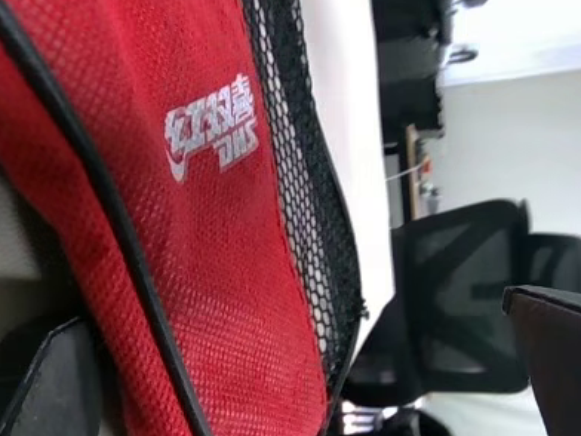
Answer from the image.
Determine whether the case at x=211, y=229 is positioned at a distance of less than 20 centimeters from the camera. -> Yes
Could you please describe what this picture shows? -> A red fabric case with black trim, a mesh strip and a white printed logo is seen close up by a white surface, with black chairs and a pale wall blurred in the background.
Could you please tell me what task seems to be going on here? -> The gripper seems to be reaching towards or handling a red fabric case, though the exact goal isn't clear.
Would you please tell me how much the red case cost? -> I'm afraid I can't tell the price of the red case from the photo.
